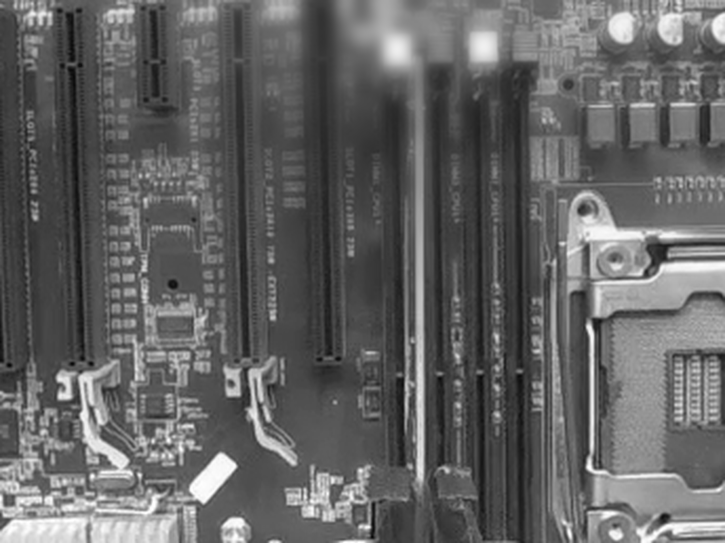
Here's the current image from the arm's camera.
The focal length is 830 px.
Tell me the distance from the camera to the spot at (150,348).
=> Somewhere near 217 millimetres.
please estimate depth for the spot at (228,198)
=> Its depth is about 206 millimetres.
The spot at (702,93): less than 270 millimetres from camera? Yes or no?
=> yes
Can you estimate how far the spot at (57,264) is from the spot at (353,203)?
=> 77 millimetres
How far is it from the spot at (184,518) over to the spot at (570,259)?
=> Just about 121 millimetres.
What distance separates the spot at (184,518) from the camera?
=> Its depth is about 221 millimetres.
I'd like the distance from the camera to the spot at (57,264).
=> That's 214 millimetres.
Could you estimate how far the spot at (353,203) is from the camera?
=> 213 millimetres.
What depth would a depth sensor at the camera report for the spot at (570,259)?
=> It's 213 millimetres away.
